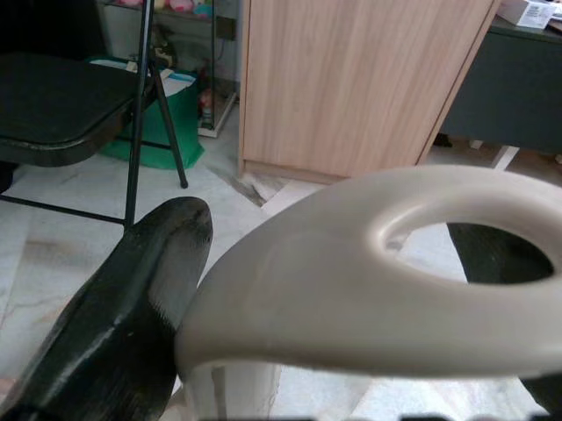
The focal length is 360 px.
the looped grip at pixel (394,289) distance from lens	65 millimeters
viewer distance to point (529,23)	956 millimeters
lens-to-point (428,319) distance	61 millimeters
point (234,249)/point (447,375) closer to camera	point (447,375)
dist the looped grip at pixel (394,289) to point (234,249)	39 millimeters
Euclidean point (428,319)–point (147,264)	52 millimeters
